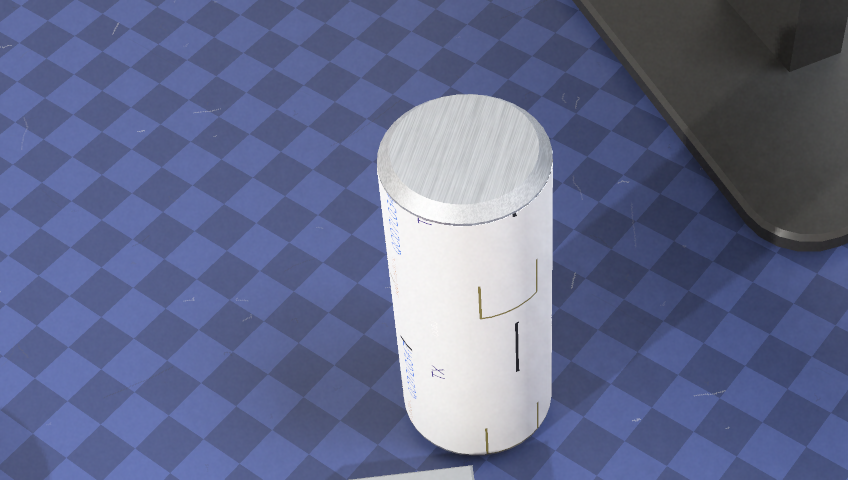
- Work out how far the can at 470,269 is from the camera's viewpoint. Measure in inches. Number only.
= 19
- Work out how far point 782,91 is from the camera's viewpoint. Measure in inches. Number only.
= 26
- Work out how far point 462,286 is from the camera's viewpoint. Measure in inches. Number only.
= 20
- Work out how far point 466,428 is from the camera's viewpoint. Measure in inches. Number only.
= 22
- Work out how far point 442,268 is from the camera's viewpoint. Measure in inches. Number only.
= 19
- Work out how far point 510,388 is from the camera's viewpoint. Measure in inches. Number only.
= 21
